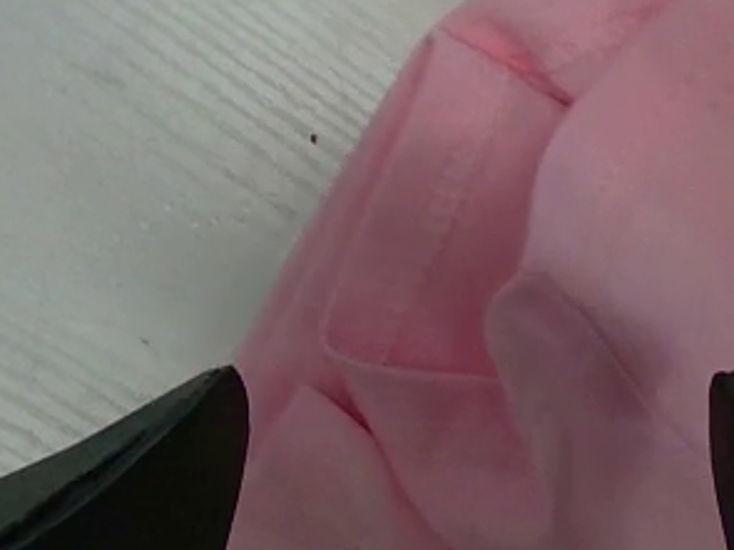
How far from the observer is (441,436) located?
180mm

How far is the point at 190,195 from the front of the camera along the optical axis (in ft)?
0.623

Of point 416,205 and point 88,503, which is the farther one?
point 416,205

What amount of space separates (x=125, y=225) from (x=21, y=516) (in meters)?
0.101

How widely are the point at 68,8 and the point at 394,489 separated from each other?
0.350 ft

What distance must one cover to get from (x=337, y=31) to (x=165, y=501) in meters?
0.102

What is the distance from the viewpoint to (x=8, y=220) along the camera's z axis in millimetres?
190

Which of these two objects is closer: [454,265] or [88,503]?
[88,503]

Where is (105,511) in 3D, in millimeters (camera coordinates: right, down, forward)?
(-26, 24, 104)

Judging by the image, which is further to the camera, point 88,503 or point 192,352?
point 192,352

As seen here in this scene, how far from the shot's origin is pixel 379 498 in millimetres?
183

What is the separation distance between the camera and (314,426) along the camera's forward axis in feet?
0.600

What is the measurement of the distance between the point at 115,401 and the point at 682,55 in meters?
0.125

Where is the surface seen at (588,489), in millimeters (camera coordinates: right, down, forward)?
(40, 39, 175)

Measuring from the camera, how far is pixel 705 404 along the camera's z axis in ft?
0.588

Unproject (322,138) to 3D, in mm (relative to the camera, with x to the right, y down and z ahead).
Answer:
(-8, -26, 189)

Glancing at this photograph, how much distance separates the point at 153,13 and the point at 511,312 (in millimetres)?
86

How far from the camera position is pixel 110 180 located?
190 mm

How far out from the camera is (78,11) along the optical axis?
0.188 meters

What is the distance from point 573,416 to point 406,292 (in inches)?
1.50

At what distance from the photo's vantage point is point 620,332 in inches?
6.98
